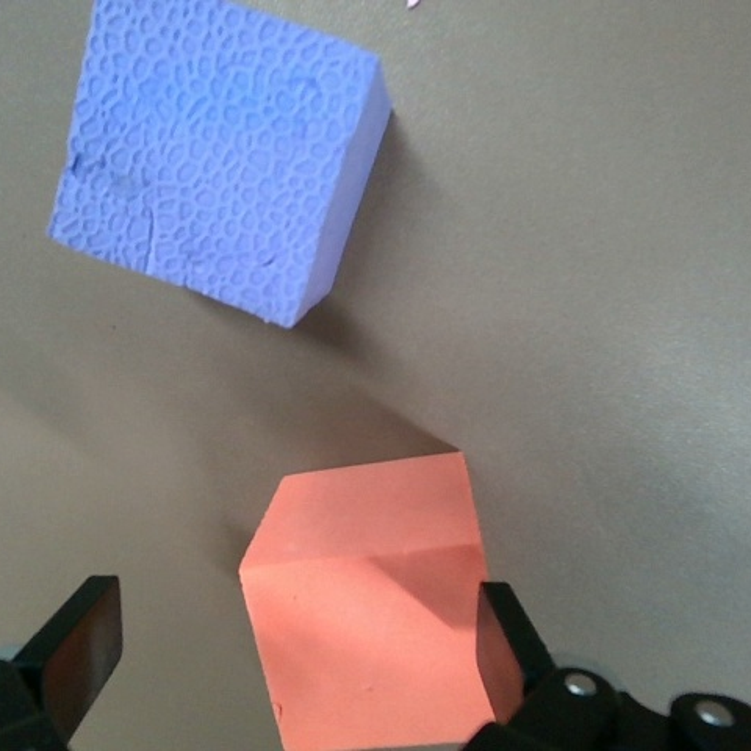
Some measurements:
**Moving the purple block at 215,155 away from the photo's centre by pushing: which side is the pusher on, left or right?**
right

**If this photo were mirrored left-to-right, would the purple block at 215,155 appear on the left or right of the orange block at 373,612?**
right

